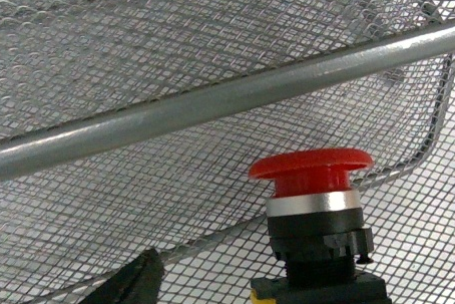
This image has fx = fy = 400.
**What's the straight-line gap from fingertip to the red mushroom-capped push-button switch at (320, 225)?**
Something like 13 millimeters.

